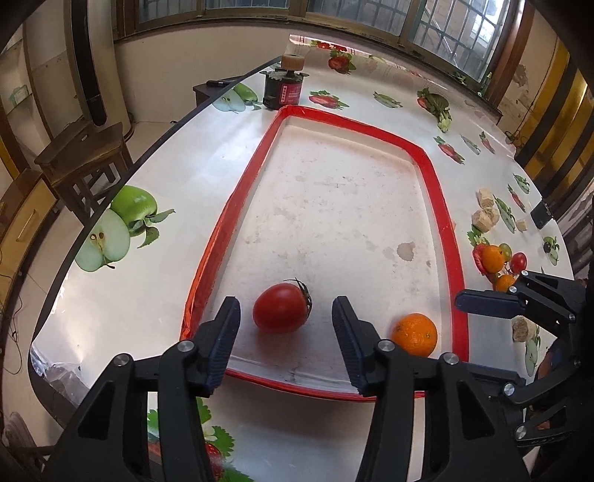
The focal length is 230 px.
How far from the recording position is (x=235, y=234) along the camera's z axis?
0.594 feet

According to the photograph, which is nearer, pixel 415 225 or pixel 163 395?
pixel 163 395

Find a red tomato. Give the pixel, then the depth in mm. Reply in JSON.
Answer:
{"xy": [282, 307], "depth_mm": 129}

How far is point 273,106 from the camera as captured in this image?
30.6cm

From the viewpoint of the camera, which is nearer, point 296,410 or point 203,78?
point 296,410

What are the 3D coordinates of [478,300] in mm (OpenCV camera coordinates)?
(133, 39, 112)

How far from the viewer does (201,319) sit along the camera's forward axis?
0.439ft

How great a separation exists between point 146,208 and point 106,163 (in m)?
0.835

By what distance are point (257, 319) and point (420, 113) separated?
607 mm

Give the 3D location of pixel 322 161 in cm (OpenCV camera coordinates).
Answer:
(4.2, -9.3, 24.7)

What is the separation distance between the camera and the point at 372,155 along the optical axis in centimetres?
27.3

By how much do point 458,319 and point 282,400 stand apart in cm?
15.5

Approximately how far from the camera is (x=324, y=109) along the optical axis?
0.336 m

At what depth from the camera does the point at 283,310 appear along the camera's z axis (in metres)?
0.128

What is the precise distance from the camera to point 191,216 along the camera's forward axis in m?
0.187

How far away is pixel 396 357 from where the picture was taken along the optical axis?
68 millimetres

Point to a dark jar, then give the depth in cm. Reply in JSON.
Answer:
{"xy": [281, 89], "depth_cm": 28.1}

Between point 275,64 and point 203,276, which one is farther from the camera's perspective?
point 275,64

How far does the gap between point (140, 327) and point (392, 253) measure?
0.713 ft

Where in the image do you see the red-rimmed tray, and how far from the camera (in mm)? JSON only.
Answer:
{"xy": [438, 207], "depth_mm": 215}
